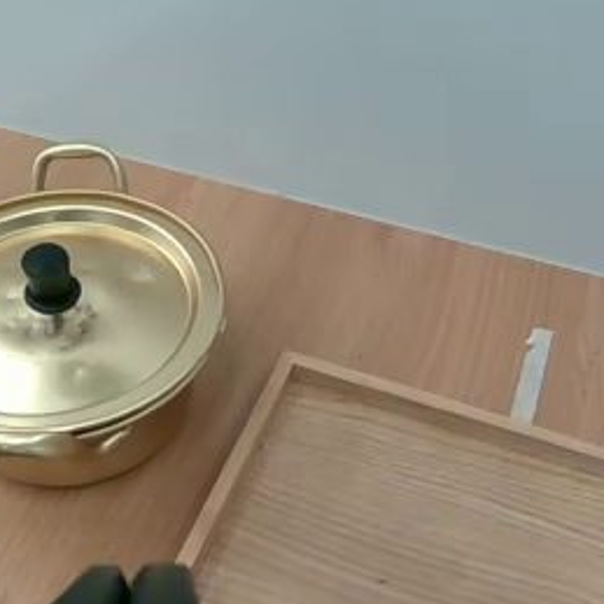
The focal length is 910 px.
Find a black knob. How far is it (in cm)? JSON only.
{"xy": [52, 292], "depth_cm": 43.9}
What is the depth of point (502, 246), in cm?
58.0
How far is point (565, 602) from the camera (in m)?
0.414
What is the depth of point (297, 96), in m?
0.556
